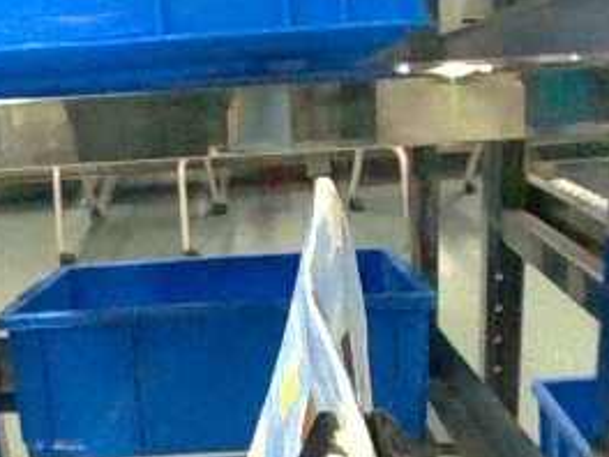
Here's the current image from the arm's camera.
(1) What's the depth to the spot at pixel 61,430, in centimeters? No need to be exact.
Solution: 101 centimeters
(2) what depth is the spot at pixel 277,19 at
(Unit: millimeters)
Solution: 467 millimeters
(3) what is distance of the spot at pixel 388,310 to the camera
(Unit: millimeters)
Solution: 1007 millimeters
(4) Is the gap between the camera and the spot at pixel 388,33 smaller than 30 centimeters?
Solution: Nope
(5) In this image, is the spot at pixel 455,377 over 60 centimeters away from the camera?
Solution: Yep
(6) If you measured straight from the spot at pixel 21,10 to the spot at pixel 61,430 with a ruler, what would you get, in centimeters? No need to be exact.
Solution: 65 centimeters
